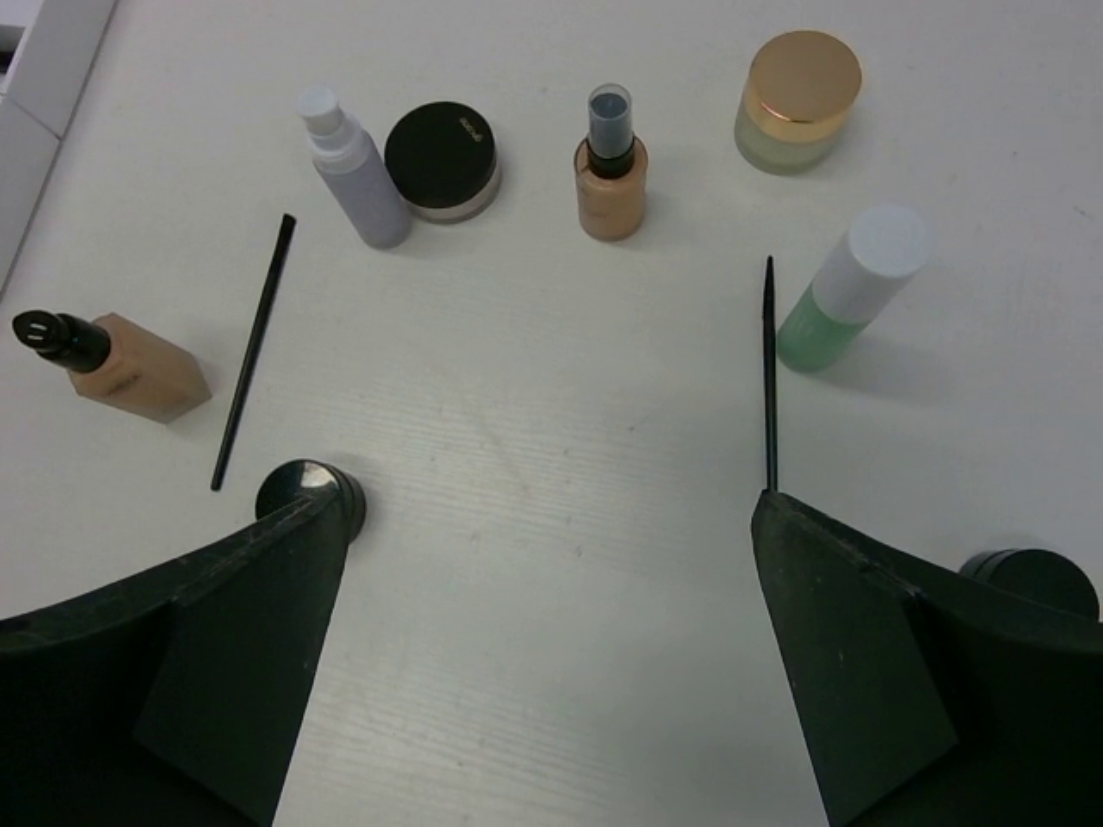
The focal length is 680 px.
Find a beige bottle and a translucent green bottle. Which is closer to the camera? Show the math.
Beige bottle: at (124, 369), depth ~ 31.8 cm
Translucent green bottle: at (883, 250), depth ~ 24.0 cm
Comparison: 24.0 < 31.8
Closer to the camera: translucent green bottle
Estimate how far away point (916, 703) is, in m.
0.081
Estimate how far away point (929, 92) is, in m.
0.379
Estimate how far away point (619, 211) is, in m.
0.344
